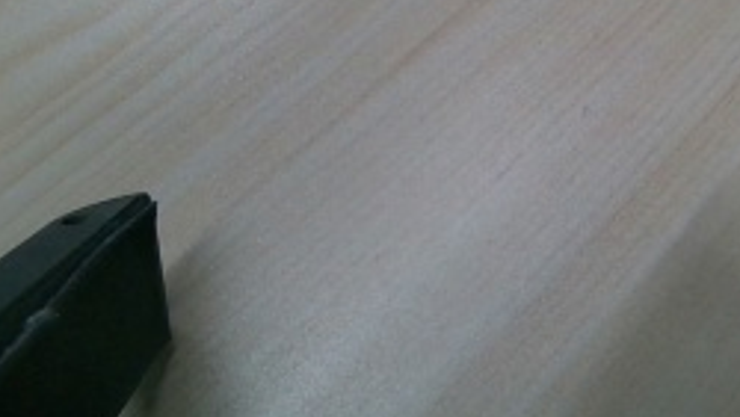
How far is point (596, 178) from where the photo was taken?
0.352ft

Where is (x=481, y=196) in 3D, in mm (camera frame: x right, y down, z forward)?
(19, -2, 107)

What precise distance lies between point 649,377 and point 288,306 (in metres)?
0.06

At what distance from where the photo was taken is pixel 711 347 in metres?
0.10

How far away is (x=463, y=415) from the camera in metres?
0.09

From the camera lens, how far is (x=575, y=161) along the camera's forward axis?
0.357 feet

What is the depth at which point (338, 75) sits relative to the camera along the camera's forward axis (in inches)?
4.67

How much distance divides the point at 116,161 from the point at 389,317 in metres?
0.06

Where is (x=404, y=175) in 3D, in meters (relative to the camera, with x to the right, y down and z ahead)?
(0.006, -0.006, 0.110)

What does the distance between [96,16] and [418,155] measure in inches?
2.75

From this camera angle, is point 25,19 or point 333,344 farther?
point 25,19

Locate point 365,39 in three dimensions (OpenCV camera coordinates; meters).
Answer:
(-0.001, -0.032, 0.122)

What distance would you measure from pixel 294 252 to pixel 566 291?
0.04 m

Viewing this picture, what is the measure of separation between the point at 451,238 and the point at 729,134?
0.175 ft

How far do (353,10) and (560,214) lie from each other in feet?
0.18

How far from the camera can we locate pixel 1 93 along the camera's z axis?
0.397 feet

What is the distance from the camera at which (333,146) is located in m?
0.11

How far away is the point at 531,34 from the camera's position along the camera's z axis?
12.0 cm

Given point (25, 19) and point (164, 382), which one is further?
point (25, 19)

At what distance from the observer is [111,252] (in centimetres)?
7.5
